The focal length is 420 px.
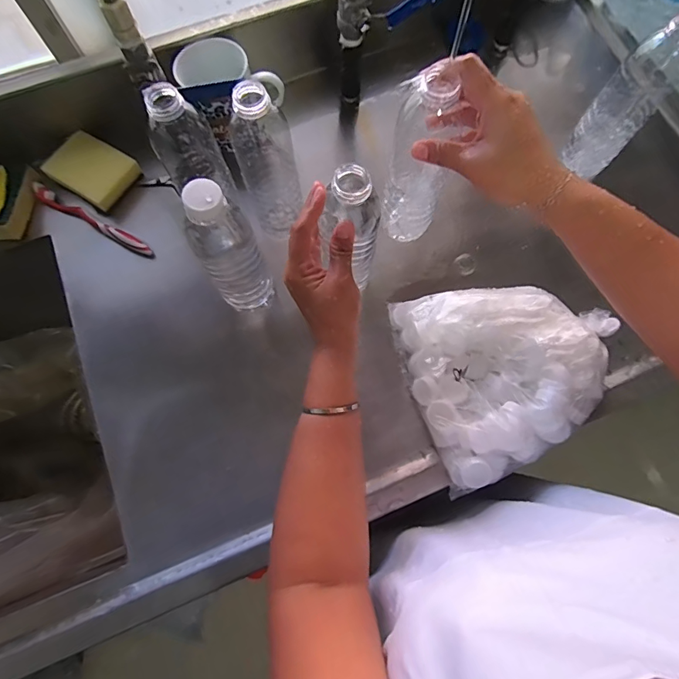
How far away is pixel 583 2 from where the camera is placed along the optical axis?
67.7 cm

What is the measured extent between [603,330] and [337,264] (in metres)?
0.302

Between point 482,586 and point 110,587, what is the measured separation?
0.395 metres

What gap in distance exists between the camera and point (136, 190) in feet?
1.907

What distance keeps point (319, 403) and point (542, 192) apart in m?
0.252

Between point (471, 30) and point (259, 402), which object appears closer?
point (259, 402)

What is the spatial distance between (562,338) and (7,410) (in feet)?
2.776

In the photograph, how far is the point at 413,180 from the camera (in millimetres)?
490

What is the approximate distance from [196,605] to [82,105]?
845 millimetres

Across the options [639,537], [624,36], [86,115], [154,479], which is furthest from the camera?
[624,36]

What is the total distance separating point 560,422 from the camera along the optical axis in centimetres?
41.4

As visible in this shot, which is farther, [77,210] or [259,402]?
[77,210]

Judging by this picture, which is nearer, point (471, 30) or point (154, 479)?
point (154, 479)

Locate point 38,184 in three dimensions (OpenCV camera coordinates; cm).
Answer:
(-40.1, -20.6, 56.7)

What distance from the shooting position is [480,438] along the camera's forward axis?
43.0cm

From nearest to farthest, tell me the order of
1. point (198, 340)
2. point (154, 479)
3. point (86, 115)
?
1. point (154, 479)
2. point (198, 340)
3. point (86, 115)

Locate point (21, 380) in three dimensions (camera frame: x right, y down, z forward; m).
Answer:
(-0.536, 0.069, 0.714)

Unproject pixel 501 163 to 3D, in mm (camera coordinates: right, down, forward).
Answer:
(128, -139, 336)

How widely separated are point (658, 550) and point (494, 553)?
0.323 feet

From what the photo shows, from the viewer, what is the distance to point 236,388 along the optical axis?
51.0cm

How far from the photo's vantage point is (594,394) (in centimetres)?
43.8

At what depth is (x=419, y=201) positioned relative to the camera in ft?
1.634

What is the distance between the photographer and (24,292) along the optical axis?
726mm
